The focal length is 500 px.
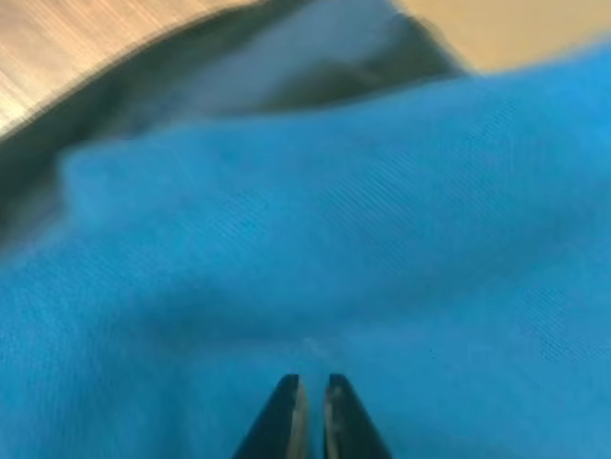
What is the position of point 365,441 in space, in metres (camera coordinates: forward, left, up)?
(0.068, -0.008, -0.029)

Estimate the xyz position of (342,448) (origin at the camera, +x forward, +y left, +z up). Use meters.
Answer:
(0.066, -0.005, -0.029)

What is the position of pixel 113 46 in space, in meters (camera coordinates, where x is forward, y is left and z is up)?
(0.267, 0.103, 0.098)

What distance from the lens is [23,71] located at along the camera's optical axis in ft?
0.810

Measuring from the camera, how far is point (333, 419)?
74mm

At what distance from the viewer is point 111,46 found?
0.267 metres

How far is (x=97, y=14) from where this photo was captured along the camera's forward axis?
0.267 meters

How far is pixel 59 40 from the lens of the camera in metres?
0.257

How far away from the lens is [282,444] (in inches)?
2.65

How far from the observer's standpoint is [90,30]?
0.264 m

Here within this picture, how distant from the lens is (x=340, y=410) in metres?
0.077

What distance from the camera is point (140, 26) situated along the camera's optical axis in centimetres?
27.6
